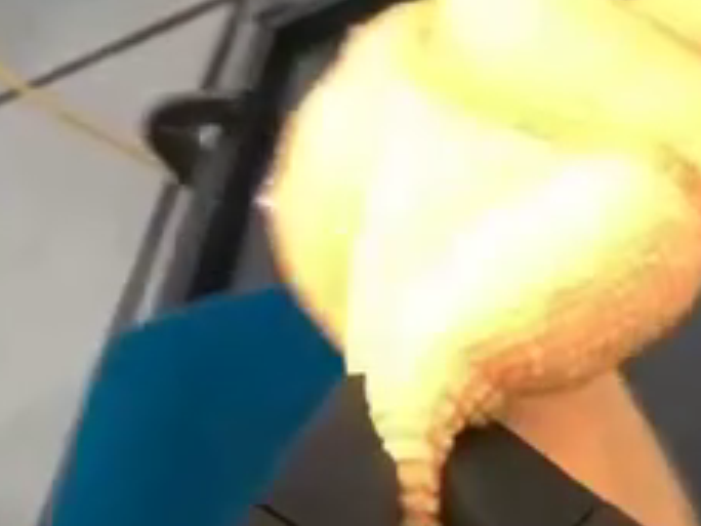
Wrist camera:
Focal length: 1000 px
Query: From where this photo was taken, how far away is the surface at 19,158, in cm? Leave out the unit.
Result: 306
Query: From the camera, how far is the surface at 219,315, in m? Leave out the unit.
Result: 0.41
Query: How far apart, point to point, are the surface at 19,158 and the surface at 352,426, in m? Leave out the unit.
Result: 3.16
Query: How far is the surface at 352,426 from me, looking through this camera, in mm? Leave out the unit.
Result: 91
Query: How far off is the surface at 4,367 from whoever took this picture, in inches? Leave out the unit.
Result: 93
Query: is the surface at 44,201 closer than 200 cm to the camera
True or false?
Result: False.
